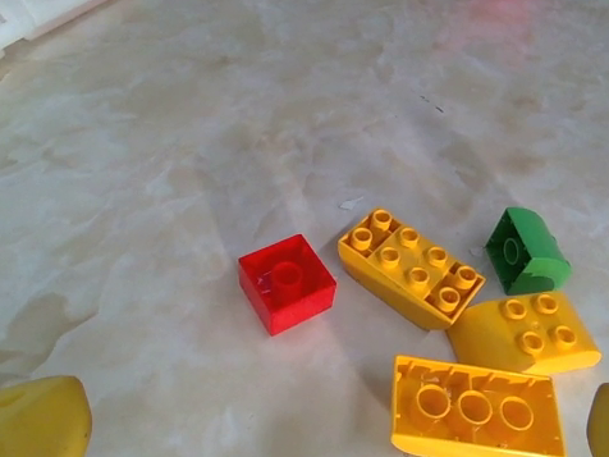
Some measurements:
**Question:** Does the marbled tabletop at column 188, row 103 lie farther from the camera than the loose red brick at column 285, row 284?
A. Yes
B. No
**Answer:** A

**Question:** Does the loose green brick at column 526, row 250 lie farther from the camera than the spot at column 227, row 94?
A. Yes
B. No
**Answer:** B

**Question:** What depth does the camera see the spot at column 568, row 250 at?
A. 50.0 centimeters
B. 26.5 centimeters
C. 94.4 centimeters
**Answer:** B

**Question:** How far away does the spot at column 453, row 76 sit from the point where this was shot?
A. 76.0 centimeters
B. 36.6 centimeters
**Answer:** B

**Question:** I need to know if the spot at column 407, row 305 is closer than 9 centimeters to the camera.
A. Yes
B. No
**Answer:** B

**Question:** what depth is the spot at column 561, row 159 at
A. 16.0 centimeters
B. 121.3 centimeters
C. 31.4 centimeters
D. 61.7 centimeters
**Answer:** C

